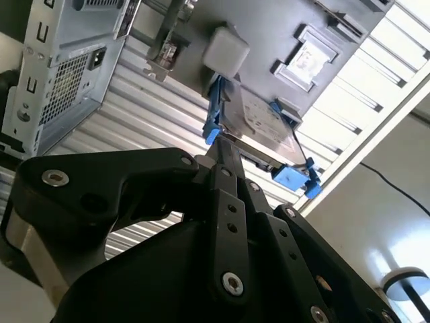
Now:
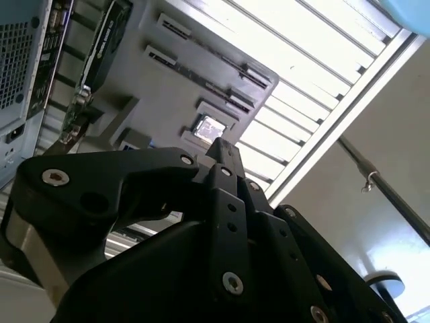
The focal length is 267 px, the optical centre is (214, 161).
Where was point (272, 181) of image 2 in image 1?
[359, 131]
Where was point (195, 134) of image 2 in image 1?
[292, 67]
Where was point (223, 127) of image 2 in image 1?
[325, 59]
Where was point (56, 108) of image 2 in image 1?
[136, 40]
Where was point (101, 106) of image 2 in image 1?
[187, 35]
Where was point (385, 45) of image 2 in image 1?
out of view
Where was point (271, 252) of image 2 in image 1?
on the gripper
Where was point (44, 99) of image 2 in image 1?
[129, 23]
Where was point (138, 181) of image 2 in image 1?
on the gripper
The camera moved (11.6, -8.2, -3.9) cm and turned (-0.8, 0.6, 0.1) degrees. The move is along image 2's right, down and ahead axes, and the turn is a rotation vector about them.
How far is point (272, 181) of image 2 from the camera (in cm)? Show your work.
Match in image 1: (359, 131)
Lens distortion: small
Without the rotation = (359, 131) rotated by (0.8, -0.6, -0.1) degrees = (356, 127)
Parallax in x = 356 - 272 = 84 px
Pixels from centre = 356 - 214 = 142 px
Depth = (focal length * move right - pixels from centre * move ahead) / parallax = (267 * 11.6 - 142 * (-3.9)) / 84 = (3097.2 - (-553.8)) / 84 = 3651 / 84 = 43.5 cm
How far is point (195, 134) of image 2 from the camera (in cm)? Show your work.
Match in image 1: (292, 67)
Lens distortion: small
Without the rotation = (292, 67) rotated by (0.8, -0.6, -0.1) degrees = (289, 63)
Parallax in x = 289 - 195 = 94 px
Pixels from centre = 289 - 214 = 75 px
Depth = (focal length * move right - pixels from centre * move ahead) / parallax = (267 * 11.6 - 75 * (-3.9)) / 94 = (3097.2 - (-292.5)) / 94 = 3389.7 / 94 = 36.1 cm
